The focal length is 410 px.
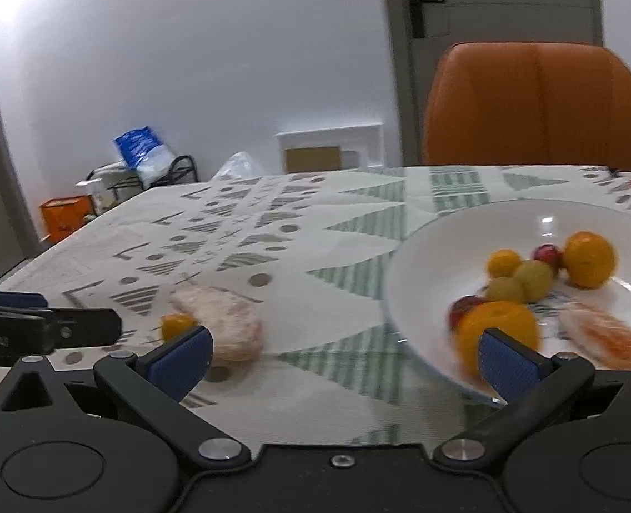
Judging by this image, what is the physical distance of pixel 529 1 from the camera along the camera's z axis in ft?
3.950

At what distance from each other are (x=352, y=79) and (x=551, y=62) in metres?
1.053

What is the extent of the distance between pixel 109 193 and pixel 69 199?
43.4 centimetres

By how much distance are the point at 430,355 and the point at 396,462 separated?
13.2 centimetres

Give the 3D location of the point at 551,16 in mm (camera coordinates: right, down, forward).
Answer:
(895, -910, 1204)

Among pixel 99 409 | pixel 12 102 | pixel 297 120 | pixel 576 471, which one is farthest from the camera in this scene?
pixel 12 102

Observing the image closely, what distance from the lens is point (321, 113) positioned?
1.672 metres

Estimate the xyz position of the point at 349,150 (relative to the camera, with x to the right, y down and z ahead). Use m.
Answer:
(0.138, -0.439, 1.688)

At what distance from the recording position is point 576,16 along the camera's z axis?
116.9cm

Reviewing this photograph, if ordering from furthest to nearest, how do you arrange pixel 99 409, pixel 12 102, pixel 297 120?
pixel 12 102 → pixel 297 120 → pixel 99 409

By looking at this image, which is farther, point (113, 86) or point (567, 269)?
point (113, 86)

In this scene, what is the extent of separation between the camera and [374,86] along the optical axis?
1.557 meters

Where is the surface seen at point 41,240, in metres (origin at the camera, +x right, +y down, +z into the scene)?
(-1.869, -0.074, 2.381)

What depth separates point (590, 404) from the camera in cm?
7.2

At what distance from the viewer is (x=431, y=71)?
57.54 inches

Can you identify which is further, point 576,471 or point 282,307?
point 282,307

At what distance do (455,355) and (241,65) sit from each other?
5.728 ft

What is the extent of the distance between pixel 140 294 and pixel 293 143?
1499 millimetres

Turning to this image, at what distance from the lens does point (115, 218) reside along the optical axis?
529 mm

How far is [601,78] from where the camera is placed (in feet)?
1.887

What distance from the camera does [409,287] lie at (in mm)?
233

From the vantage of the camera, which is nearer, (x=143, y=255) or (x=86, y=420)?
(x=86, y=420)

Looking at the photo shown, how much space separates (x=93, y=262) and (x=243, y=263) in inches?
7.63
